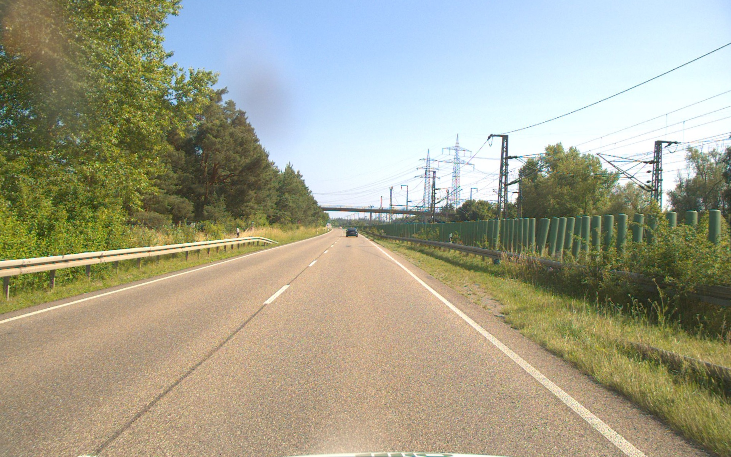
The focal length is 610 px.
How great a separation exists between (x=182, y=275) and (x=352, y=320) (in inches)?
402

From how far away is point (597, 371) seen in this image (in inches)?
260

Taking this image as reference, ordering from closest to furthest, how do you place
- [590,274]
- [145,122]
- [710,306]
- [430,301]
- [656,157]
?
[710,306] < [430,301] < [590,274] < [145,122] < [656,157]

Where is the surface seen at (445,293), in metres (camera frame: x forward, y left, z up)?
(14.66, -1.76, -1.55)

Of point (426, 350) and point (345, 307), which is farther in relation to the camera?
point (345, 307)

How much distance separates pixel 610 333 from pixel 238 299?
7.64m

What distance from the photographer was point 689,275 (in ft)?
35.6

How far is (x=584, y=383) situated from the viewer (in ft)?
20.4

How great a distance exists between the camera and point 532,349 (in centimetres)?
791

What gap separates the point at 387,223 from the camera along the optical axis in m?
68.5

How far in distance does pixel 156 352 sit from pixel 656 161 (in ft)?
171

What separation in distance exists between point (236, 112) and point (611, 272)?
68396 millimetres

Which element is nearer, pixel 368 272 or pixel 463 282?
pixel 463 282

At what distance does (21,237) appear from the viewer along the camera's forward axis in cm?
1629

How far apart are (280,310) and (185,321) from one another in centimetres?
196

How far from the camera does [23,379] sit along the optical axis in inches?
241

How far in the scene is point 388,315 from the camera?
10.8 metres

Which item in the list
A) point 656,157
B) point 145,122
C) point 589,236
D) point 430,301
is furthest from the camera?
point 656,157

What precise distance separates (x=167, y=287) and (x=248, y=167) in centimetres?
5595

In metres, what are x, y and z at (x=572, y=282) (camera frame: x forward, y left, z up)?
(14.65, -4.80, -1.31)

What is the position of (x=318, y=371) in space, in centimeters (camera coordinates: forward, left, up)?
(654, 56, -148)

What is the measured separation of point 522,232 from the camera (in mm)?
22053

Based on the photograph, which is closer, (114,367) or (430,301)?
(114,367)
